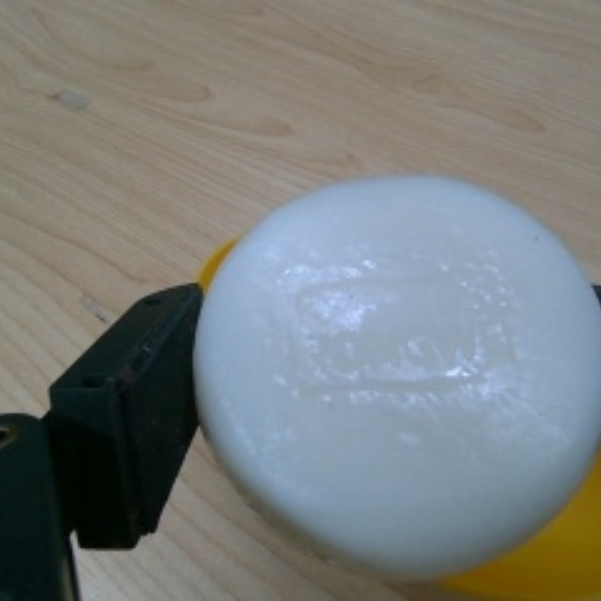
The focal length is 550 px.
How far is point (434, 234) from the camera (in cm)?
8.4
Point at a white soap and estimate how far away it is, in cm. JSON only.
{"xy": [404, 364], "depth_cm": 7.5}
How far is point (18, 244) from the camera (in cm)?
22.9
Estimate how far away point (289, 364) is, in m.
0.076
